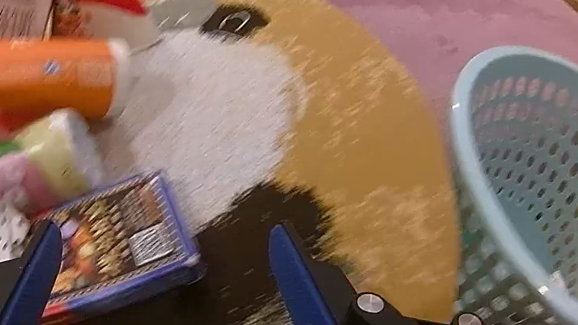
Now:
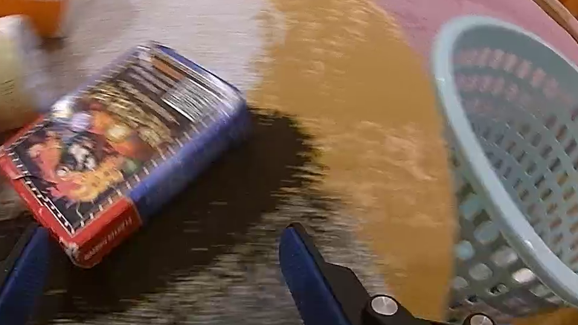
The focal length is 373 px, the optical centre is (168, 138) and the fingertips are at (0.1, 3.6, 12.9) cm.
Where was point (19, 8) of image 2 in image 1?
[74, 93]
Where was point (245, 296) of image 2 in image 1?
out of view
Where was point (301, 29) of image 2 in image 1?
[321, 101]
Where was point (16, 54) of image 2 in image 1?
[70, 144]
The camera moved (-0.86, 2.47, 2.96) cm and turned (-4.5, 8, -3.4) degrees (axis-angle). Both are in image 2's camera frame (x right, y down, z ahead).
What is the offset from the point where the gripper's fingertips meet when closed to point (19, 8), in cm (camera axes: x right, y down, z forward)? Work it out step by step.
Match in image 1: (74, 93)
Lens distortion: too large to triangulate
Depth ≈ 16.0 cm
Right of the camera ≈ -7.1 cm
Down from the camera ≈ -6.2 cm
From the fingertips = (right, down, depth) − fingertips = (-7.1, -6.2, 16.0) − (0.1, 3.6, 12.9) = (-7.2, -9.8, 3.1) cm
Between the fingers? no
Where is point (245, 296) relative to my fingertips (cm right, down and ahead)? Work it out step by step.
Match in image 1: out of view, so can't triangulate
Depth ≈ 11.3 cm
Right of the camera ≈ 2.5 cm
Down from the camera ≈ 5.2 cm
From the fingertips = (right, down, depth) − fingertips = (2.5, 5.2, 11.3) − (0.1, 3.6, 12.9) = (2.4, 1.6, -1.6) cm
Between the fingers? maybe
